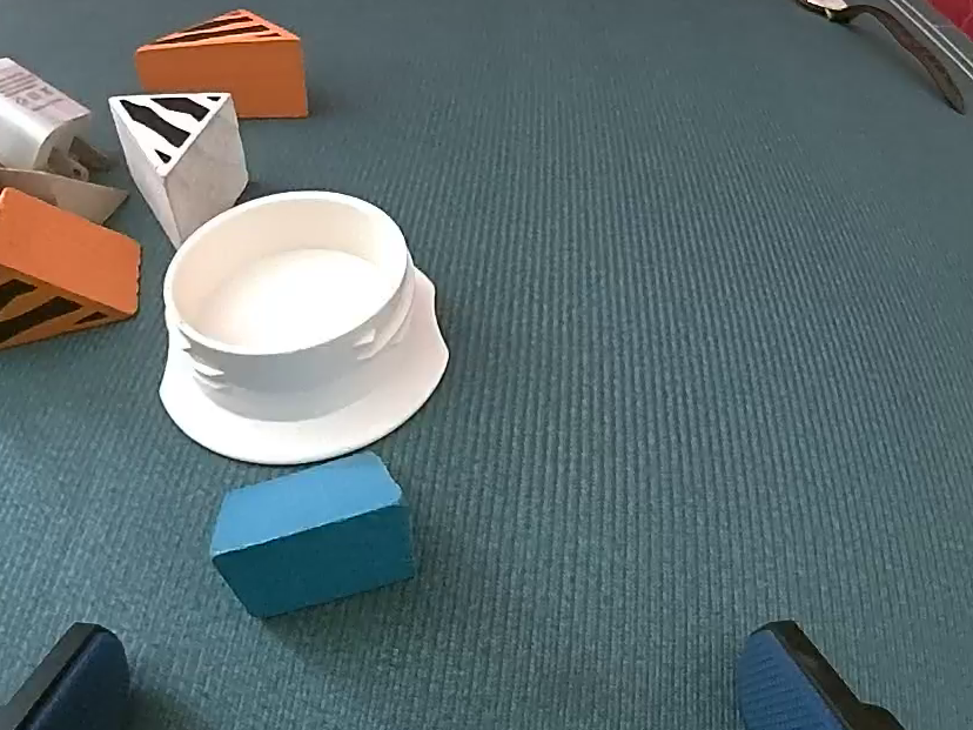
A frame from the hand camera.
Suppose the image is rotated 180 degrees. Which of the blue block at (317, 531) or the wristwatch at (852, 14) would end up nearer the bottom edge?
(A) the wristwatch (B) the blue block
A
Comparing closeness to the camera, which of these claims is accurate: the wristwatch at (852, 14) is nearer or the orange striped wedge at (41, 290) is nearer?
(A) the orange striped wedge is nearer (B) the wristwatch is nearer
A
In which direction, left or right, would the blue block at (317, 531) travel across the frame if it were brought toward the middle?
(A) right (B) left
A
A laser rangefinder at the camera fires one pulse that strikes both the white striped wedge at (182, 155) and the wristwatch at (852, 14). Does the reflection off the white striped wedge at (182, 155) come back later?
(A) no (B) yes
A
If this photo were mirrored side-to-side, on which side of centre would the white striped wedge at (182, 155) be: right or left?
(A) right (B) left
A
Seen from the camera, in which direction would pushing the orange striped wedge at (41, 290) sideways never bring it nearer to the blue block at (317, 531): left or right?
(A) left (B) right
A
